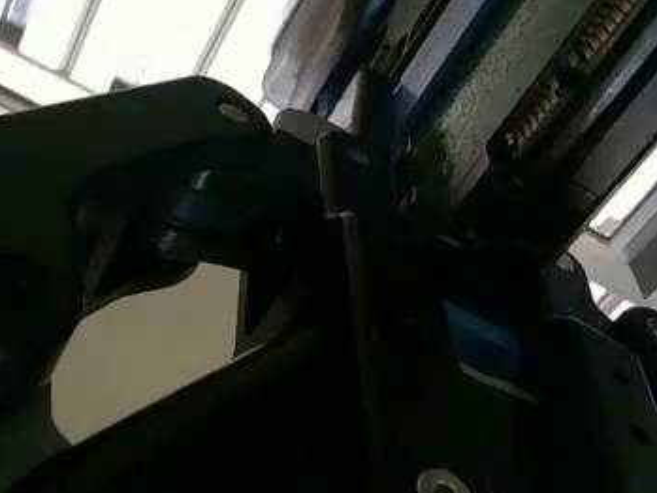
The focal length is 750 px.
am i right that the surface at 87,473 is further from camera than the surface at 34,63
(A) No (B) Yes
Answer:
A
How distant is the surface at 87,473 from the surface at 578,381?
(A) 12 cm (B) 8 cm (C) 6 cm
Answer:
C
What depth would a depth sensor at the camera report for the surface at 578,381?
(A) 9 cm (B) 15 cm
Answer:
A
